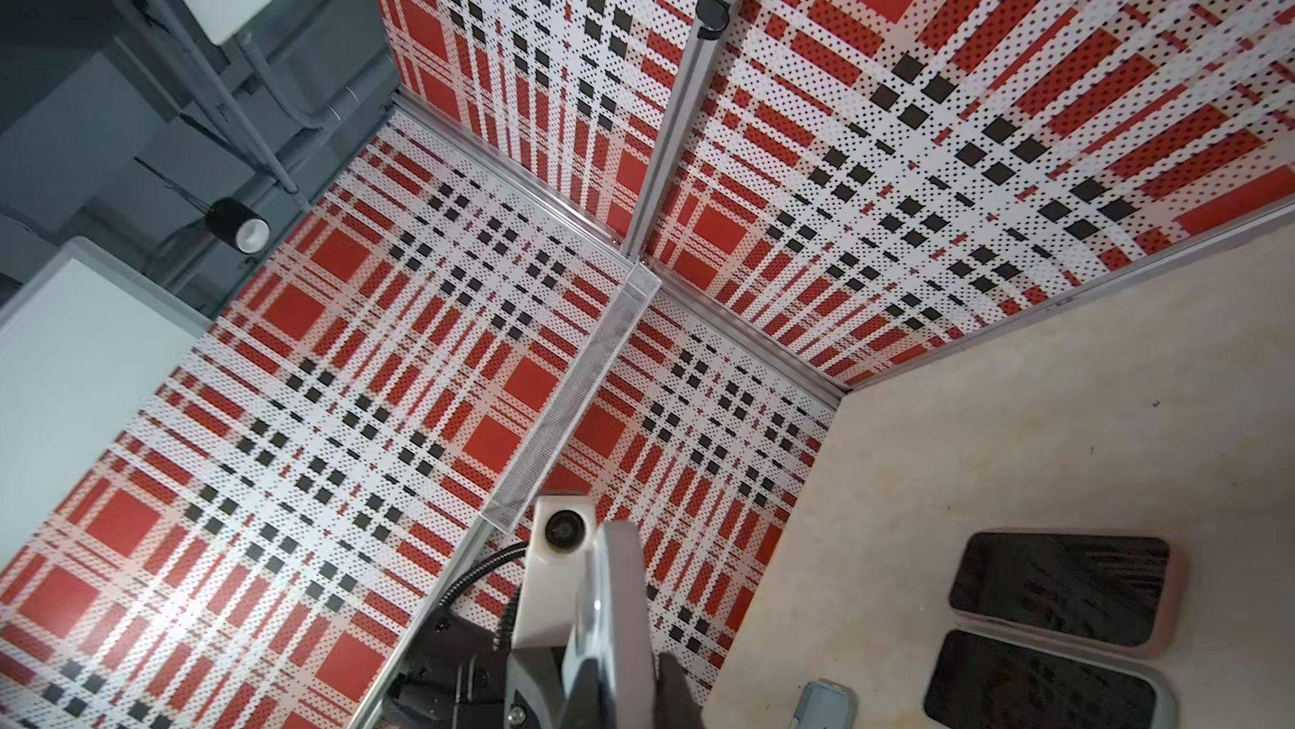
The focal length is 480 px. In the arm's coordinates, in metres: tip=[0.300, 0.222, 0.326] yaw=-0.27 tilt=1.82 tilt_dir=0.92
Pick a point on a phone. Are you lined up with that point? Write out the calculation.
Phone: at (1079, 720)
Spot straight below the gripper: below the image
Error right in the image ≈ 0.054 m
Error up in the image ≈ 0.192 m
Image right, in the arm's axes = (cos(yaw), sin(yaw)) = (cos(-0.27), sin(-0.27)) = (0.964, -0.267)
Image up, in the arm's axes = (-sin(yaw), cos(yaw)) = (0.267, 0.964)
Move = error right * image right + error up * image up = 0.054 * (0.964, -0.267) + 0.192 * (0.267, 0.964) = (0.103, 0.171) m
New position = tip + move = (0.300, 0.222) + (0.103, 0.171) = (0.403, 0.393) m
Length of the move = sqrt(0.103^2 + 0.171^2) = 0.200 m
Lined up (within 0.02 m)? 0.200 >= 0.02, so no
